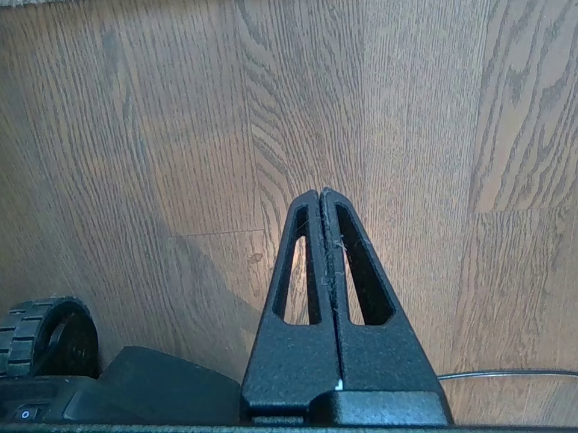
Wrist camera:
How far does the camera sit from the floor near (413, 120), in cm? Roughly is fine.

43 cm

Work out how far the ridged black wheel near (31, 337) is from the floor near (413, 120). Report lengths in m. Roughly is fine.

0.49 m

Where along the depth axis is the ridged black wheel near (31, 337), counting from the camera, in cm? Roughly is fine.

43 cm

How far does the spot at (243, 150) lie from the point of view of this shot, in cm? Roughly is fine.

45 cm

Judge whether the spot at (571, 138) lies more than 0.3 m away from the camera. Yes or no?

yes

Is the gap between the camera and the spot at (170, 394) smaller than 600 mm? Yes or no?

yes

